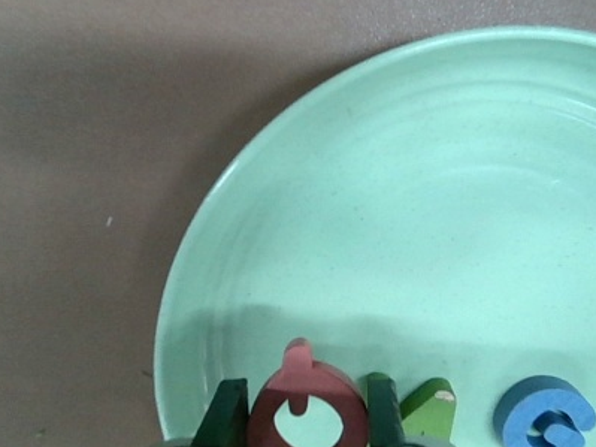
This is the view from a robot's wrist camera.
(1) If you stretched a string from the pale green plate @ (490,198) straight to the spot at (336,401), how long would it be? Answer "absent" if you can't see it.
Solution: 7.7 cm
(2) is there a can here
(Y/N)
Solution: N
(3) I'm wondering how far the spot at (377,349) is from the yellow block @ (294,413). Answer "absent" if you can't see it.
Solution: absent
